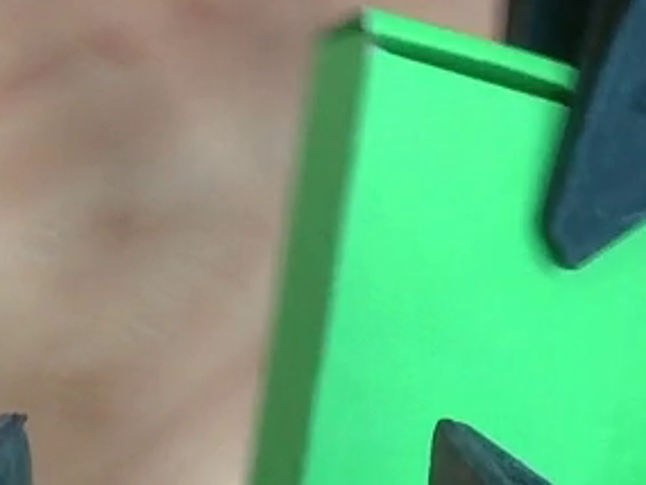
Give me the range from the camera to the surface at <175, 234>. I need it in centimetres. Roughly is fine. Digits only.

39

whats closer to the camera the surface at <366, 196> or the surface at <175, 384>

surface at <366, 196>

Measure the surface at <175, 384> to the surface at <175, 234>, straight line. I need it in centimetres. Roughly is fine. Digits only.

6

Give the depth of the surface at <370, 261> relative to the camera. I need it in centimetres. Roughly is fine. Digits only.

20

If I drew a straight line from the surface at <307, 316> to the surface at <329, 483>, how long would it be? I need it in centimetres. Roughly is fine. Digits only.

4

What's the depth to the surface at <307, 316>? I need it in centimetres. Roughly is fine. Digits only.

21

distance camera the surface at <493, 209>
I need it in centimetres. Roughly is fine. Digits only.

22

